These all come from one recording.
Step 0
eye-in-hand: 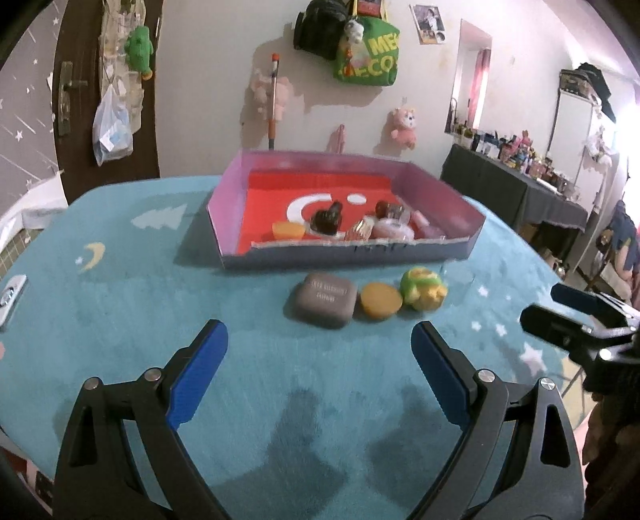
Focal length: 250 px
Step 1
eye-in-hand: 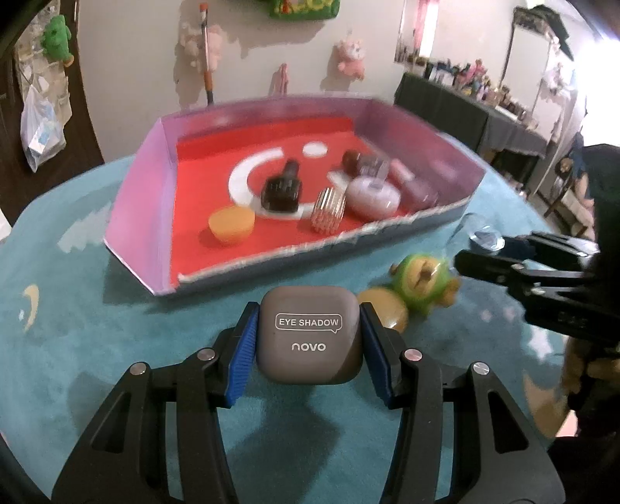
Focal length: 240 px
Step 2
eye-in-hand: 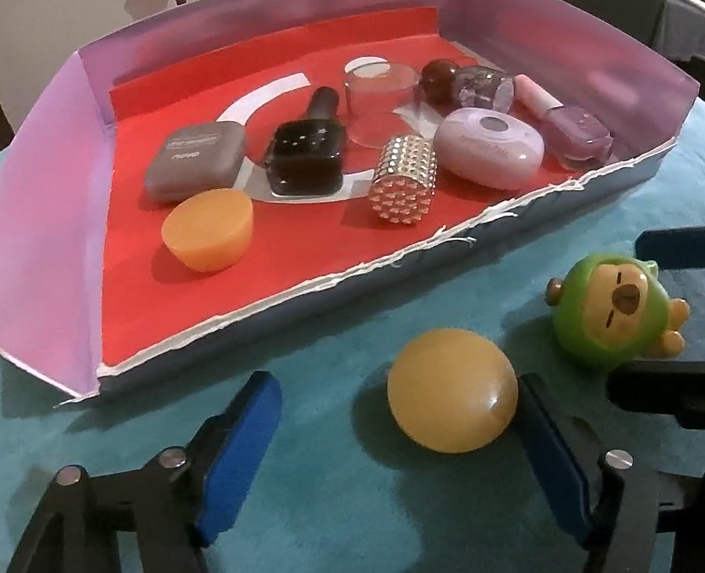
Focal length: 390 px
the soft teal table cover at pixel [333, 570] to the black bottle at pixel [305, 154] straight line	150 mm
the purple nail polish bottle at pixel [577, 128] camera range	165 mm
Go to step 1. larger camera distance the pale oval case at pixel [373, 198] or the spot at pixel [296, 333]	the pale oval case at pixel [373, 198]
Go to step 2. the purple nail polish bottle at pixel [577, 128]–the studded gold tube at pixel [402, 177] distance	109 mm
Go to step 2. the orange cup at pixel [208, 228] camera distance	135 mm
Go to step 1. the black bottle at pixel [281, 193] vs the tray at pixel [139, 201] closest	the tray
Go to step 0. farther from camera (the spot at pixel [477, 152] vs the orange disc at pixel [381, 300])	the spot at pixel [477, 152]
